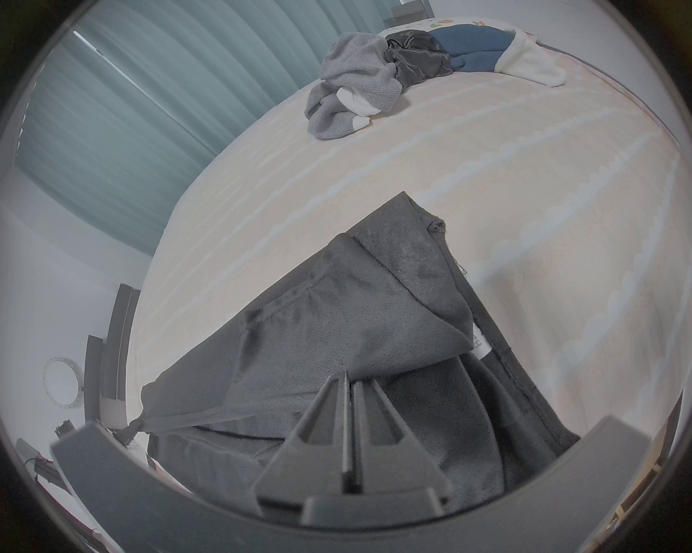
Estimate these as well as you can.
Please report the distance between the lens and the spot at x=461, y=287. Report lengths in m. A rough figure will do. 0.10
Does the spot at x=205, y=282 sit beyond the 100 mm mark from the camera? yes
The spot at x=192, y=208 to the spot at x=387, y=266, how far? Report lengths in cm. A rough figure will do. 81
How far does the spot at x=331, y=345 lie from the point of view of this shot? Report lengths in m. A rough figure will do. 0.11
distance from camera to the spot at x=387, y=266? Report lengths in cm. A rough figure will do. 12
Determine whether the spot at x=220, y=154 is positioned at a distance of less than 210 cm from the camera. yes
